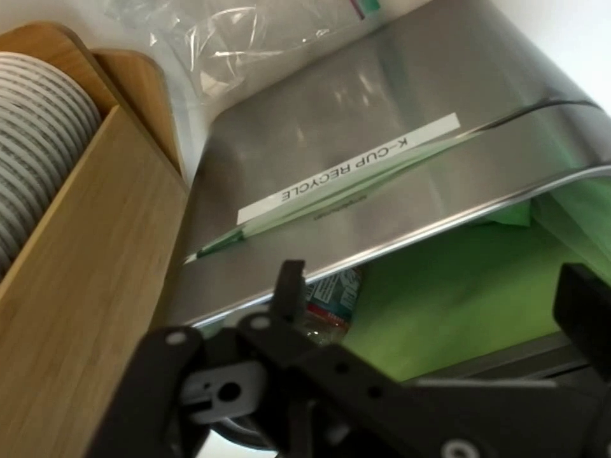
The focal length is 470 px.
Operator: What's the range from the camera to the surface at (484, 331), in metres?
Robot: 0.25
Operator: Work out how far the surface at (159, 148) is from the camera's viewpoint. Report lengths in metres.
Robot: 0.36
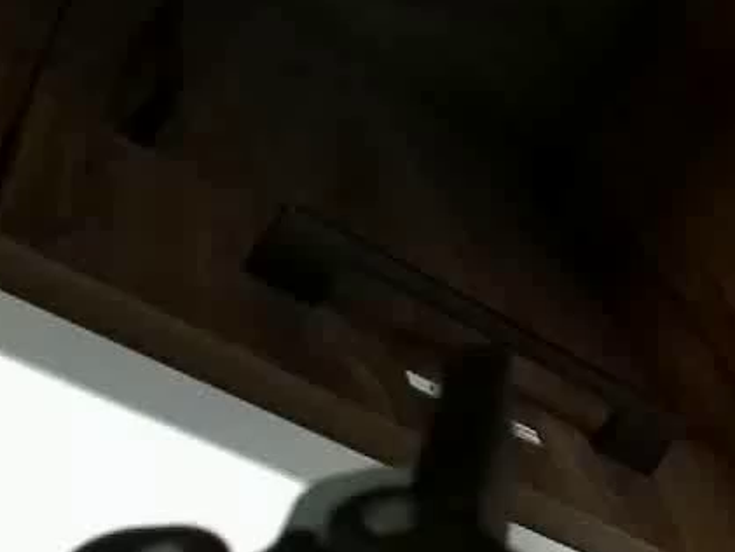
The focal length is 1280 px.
Operator: What's the range from the camera to the surface at (613, 500), in metres?
Robot: 0.56
Operator: Work out how far the surface at (72, 329) is from the camera's viewpoint. Report lengths in metres.
Robot: 0.45
